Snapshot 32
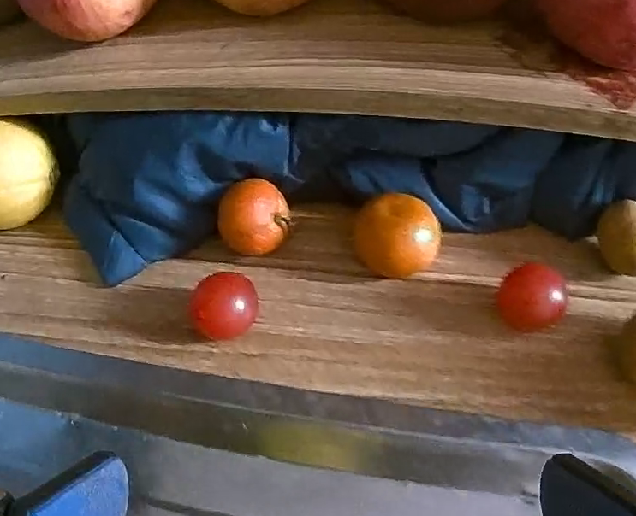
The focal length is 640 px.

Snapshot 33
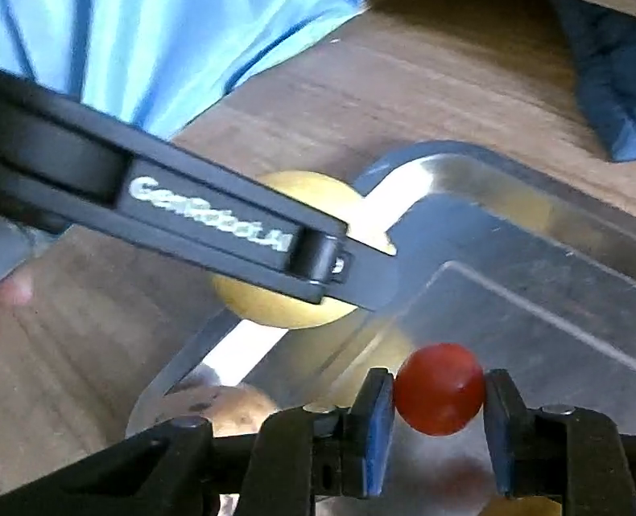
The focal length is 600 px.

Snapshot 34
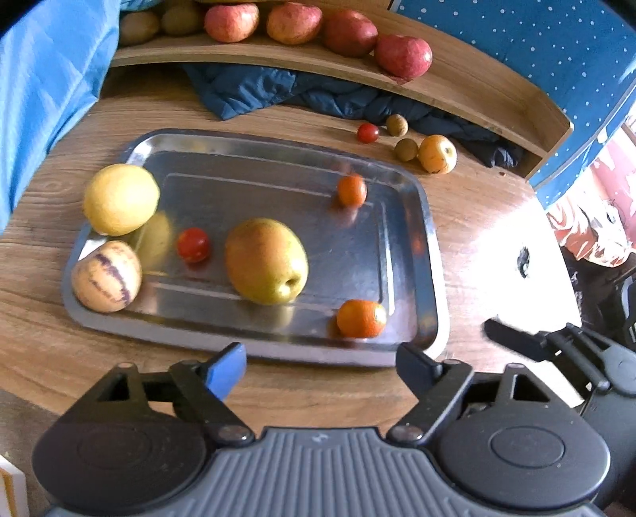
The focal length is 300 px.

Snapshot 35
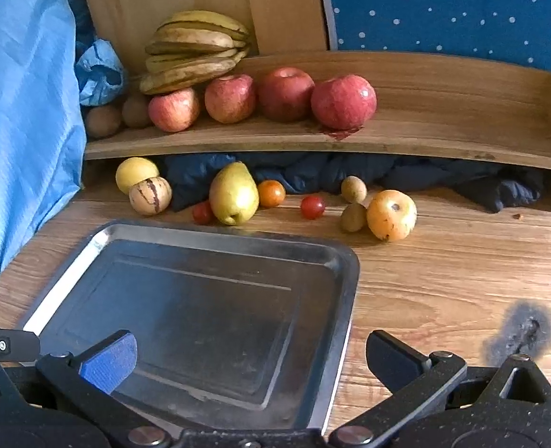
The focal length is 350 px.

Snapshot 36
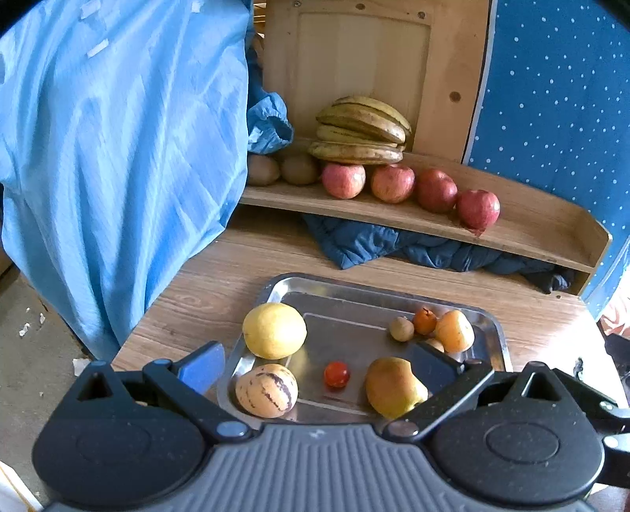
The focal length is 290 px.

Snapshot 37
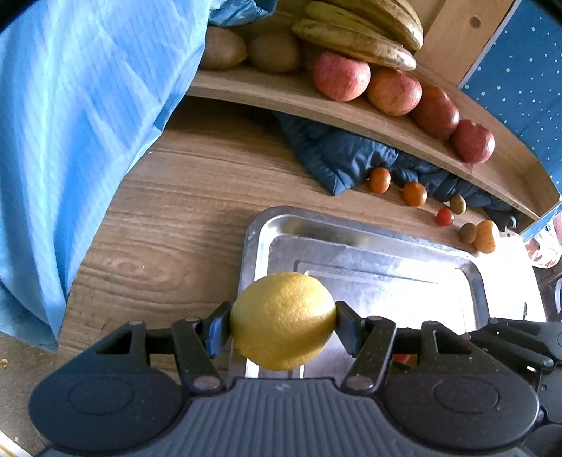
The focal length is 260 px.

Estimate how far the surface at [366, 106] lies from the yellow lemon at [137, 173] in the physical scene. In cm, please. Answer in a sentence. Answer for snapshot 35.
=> They're about 28.5 centimeters apart.
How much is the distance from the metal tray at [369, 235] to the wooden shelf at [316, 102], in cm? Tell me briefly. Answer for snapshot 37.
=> Approximately 14.1 centimeters.
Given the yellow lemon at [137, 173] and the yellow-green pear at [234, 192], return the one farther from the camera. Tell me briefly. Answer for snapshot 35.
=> Probably the yellow lemon.
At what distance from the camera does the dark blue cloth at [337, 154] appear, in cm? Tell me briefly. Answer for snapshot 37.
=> Close to 24.9 centimeters.
